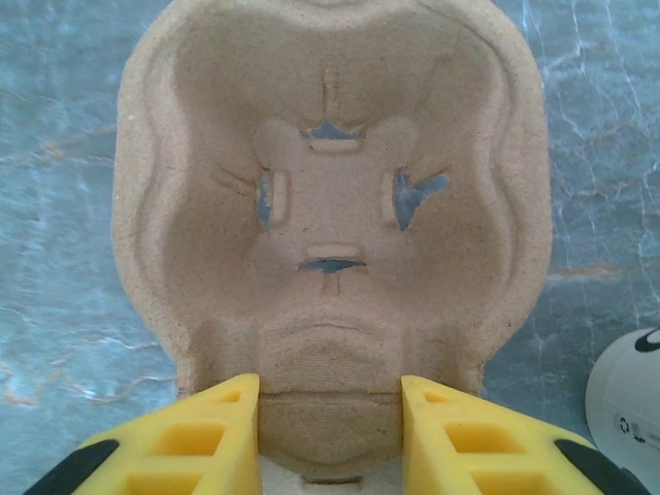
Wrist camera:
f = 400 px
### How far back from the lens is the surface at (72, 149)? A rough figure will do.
~0.17 m

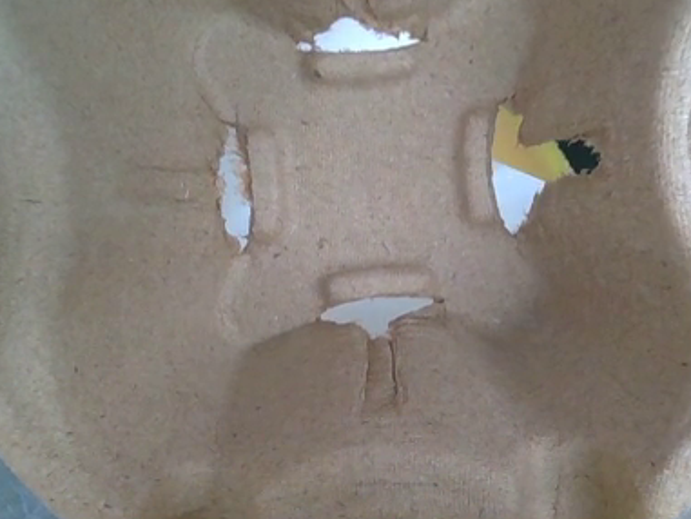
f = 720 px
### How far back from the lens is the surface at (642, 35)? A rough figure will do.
~0.08 m

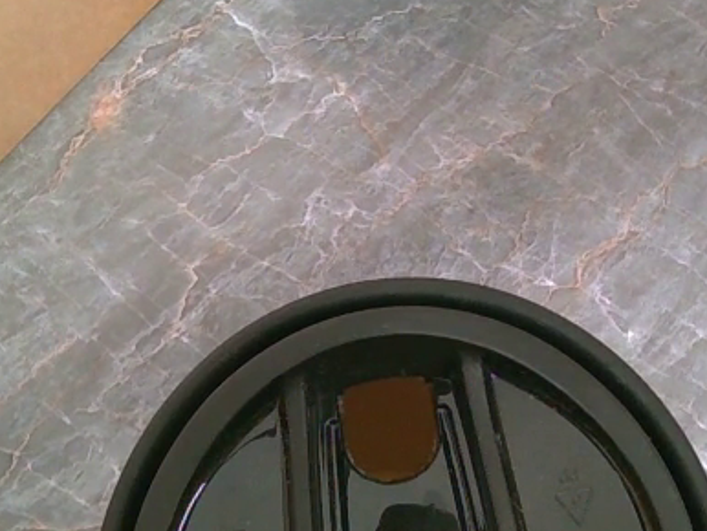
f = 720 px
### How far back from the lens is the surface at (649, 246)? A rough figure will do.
~0.24 m

